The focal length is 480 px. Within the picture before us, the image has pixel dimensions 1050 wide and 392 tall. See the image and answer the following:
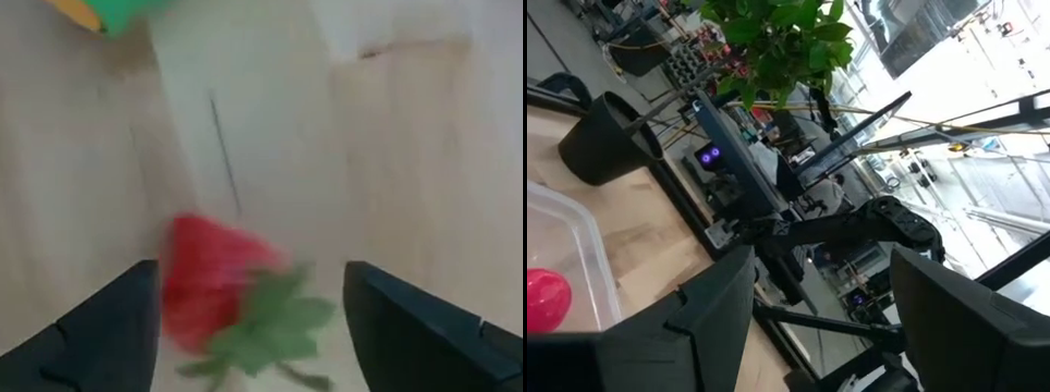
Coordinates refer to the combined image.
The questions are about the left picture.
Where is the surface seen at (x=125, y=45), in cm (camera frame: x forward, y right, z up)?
(13.5, -3.9, 4.3)

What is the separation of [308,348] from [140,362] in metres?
0.065

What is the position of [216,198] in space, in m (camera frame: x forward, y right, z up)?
(0.137, -0.013, -0.001)

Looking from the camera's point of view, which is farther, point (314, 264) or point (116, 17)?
point (314, 264)

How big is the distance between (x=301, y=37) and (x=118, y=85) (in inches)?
2.12

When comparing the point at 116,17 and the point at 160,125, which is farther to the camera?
the point at 160,125

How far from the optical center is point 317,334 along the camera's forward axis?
0.451 ft

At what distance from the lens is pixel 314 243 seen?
0.456ft

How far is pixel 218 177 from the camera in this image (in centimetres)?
13.7

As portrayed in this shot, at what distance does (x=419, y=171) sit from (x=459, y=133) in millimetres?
16

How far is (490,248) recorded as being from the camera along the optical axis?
14.5 centimetres

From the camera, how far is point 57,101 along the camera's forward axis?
0.132 metres

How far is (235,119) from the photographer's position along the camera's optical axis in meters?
0.138

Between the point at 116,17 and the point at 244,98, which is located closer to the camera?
the point at 116,17

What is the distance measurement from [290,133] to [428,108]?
0.134 ft

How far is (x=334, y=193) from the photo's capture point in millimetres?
140

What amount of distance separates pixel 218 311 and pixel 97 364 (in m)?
0.070

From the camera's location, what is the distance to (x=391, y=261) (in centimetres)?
14.2

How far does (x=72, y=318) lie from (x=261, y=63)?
0.092m

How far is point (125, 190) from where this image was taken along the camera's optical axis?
133 millimetres

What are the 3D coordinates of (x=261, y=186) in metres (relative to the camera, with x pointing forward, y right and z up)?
(0.138, 0.000, 0.003)
